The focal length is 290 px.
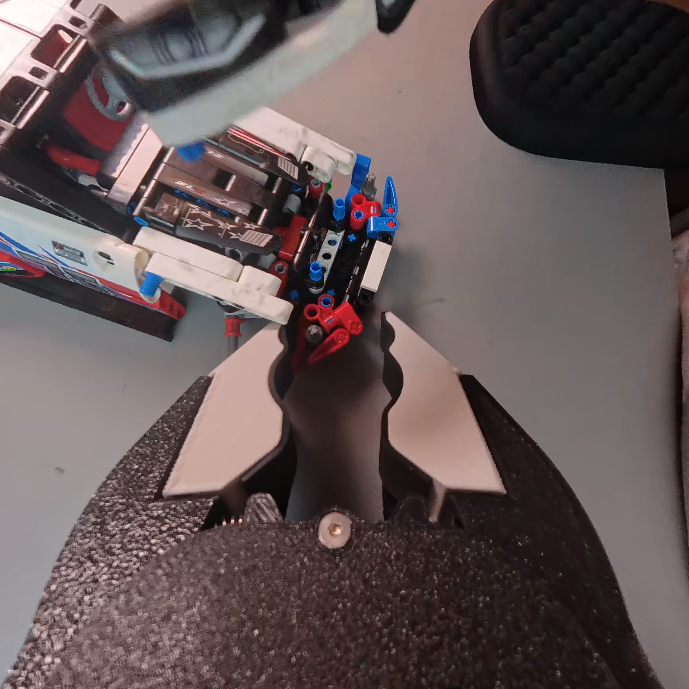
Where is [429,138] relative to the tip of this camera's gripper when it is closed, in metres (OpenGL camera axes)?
(0.055, 0.119, -0.035)

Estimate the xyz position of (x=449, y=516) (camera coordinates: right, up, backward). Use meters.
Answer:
(0.024, -0.039, -0.065)

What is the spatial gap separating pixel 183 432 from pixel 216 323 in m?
0.087

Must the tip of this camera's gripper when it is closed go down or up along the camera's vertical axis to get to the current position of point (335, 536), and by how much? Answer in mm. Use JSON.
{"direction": "down", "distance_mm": 50}

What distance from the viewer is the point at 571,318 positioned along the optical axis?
0.170 meters

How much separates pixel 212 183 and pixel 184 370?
0.086 m

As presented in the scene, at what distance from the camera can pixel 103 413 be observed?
0.447ft

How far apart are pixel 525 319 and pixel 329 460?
0.135m

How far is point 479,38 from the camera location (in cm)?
19.6

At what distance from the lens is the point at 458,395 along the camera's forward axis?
87 millimetres

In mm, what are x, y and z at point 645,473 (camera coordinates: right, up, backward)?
(161, -69, -155)

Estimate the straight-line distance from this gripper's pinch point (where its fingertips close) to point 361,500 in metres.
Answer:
0.091

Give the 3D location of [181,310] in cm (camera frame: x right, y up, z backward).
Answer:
(-8.1, 1.7, -14.4)

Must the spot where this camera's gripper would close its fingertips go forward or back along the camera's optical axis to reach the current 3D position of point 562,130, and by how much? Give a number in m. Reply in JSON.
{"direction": "forward", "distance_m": 0.028}

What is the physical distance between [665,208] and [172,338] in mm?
316

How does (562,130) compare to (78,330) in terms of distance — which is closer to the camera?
(78,330)

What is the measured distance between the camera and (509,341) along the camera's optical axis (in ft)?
0.537

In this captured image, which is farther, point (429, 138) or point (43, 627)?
point (429, 138)

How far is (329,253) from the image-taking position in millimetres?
132

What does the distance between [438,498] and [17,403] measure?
0.185 meters

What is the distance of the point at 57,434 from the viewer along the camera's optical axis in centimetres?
13.2

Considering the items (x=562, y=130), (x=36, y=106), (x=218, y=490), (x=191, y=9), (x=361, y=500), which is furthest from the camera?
(x=562, y=130)

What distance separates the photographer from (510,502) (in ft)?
0.198

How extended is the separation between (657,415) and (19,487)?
321 mm

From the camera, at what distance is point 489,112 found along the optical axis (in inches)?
7.46

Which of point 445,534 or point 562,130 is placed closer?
point 445,534

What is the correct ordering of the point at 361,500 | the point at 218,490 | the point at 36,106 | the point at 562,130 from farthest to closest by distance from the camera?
the point at 562,130, the point at 361,500, the point at 36,106, the point at 218,490
